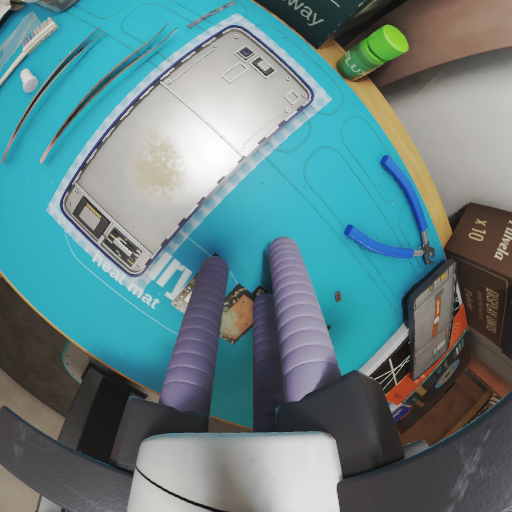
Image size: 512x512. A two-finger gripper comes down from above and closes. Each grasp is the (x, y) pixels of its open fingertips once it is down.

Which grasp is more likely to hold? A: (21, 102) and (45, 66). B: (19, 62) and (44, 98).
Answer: A

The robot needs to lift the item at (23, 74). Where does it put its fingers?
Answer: [[16, 99], [43, 62]]

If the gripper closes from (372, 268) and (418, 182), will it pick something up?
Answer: Yes

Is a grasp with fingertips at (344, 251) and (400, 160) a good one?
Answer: Yes

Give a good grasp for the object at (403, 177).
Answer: [[383, 269], [422, 191]]

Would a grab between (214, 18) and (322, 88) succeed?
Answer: No

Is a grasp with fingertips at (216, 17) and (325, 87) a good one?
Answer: No

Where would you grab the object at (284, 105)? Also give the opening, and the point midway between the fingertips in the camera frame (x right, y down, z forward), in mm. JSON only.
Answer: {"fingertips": [[130, 97], [232, 190]], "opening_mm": 90, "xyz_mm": [-45, -67, 115]}

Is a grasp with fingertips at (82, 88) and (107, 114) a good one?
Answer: Yes

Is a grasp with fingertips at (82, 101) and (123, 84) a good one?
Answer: No

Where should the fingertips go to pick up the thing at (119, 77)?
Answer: [[90, 81], [114, 105]]

